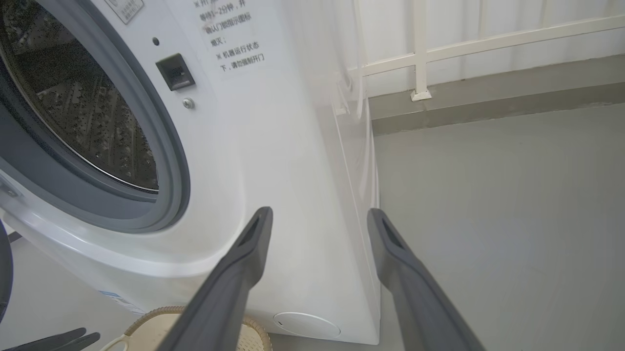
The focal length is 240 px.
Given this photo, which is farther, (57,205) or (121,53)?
(57,205)

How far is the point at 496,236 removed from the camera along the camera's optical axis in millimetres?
477

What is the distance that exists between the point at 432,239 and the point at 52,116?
709mm

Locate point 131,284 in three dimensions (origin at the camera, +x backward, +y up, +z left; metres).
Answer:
(-0.408, -0.185, 0.312)

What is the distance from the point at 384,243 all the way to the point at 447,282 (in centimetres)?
44.7

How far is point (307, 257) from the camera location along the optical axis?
0.241 metres

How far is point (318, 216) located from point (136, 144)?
0.509 meters

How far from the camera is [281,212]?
8.10 inches

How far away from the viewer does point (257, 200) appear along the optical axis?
20.3 cm

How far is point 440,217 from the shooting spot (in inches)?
21.80

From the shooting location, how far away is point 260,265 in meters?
0.084

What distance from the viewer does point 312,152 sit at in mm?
160

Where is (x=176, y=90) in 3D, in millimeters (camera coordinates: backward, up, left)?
(-173, 64, 98)

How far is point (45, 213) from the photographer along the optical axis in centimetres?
34.3

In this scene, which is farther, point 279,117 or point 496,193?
point 496,193

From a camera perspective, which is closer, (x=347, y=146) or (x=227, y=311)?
(x=227, y=311)

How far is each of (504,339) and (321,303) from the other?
0.287m
